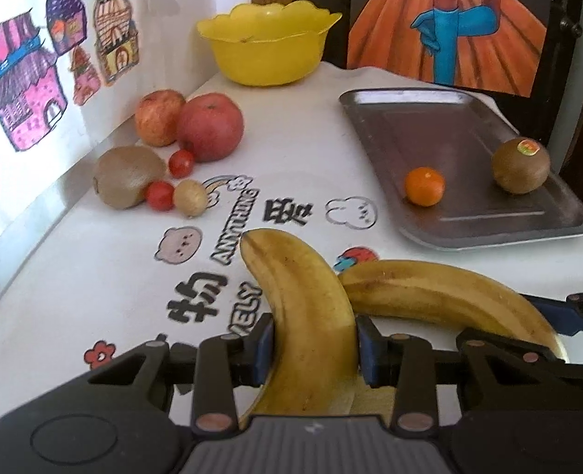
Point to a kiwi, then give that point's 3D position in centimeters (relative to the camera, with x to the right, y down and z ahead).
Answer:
(520,165), at (19.8, -6.3, 24.5)

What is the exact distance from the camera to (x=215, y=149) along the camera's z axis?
12.29 inches

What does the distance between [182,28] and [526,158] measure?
485mm

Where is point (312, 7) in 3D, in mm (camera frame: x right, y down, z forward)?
(29, -397, 497)

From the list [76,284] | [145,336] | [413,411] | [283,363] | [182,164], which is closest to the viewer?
[413,411]

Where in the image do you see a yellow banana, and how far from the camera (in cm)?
(301, 302), 14.3 cm

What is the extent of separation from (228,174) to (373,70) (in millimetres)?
402

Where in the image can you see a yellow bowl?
(266, 41)

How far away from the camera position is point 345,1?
679 millimetres

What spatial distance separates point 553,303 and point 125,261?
10.84 inches

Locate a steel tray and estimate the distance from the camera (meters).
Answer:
[451,135], 0.359 meters

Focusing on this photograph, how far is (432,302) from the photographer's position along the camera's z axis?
162 millimetres

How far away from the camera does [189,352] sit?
0.097m

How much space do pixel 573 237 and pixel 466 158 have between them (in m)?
0.145

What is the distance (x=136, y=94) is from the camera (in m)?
0.358

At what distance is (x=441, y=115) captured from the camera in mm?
397

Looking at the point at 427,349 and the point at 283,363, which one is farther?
the point at 283,363

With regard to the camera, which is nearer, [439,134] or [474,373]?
[474,373]

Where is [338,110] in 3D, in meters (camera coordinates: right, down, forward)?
(0.058, -0.163, 0.419)

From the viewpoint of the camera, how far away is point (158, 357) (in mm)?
89

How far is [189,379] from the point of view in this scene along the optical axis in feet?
0.304
